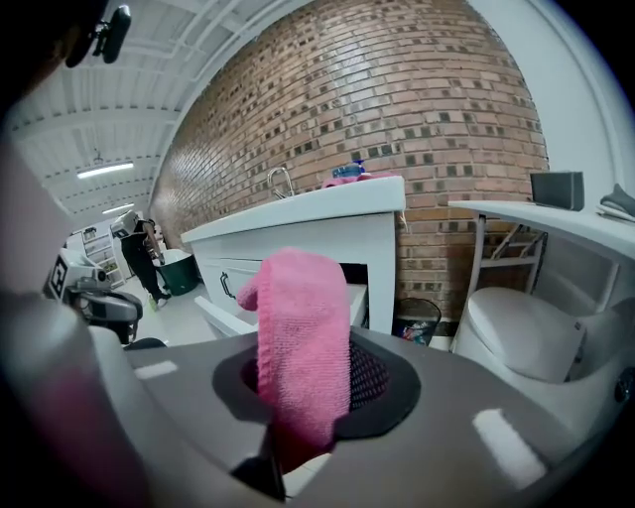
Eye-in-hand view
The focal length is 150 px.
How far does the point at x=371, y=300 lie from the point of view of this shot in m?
approx. 0.295 metres

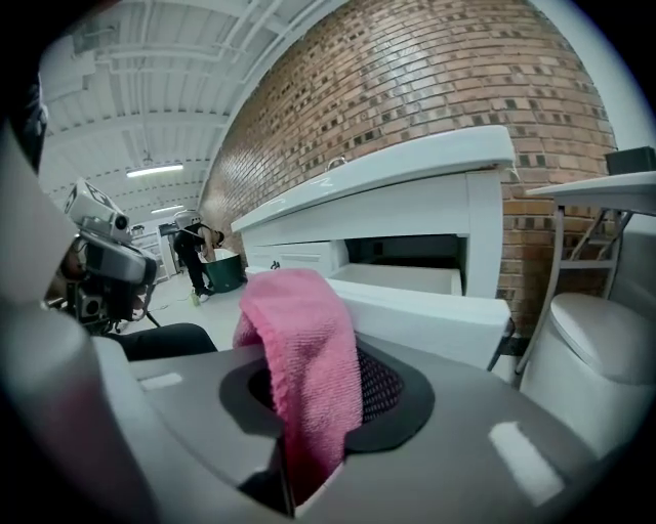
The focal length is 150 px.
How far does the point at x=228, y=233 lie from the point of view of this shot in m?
approx. 2.656 metres

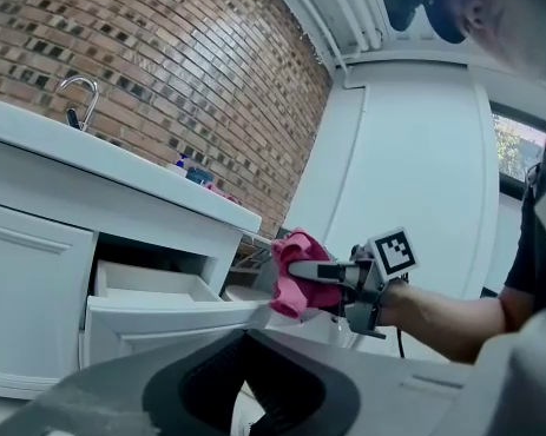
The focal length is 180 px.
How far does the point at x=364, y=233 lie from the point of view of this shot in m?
approx. 1.142 metres

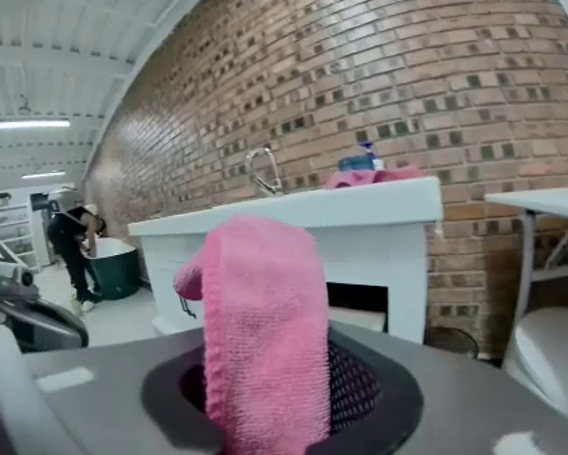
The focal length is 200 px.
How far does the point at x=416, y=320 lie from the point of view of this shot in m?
approx. 0.250 metres

